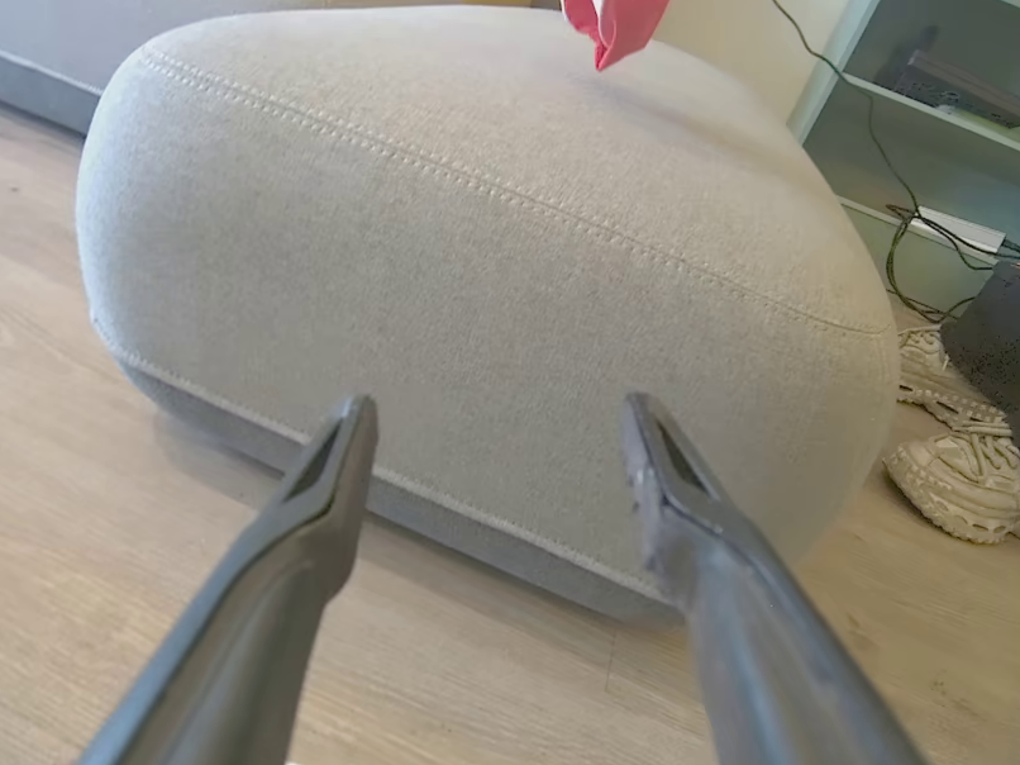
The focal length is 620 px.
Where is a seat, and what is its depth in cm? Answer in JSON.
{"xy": [472, 217], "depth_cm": 35.6}
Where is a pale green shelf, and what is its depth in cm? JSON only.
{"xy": [991, 65], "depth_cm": 144.0}
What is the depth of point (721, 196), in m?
0.389
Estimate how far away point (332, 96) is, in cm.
37.4
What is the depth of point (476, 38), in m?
0.524
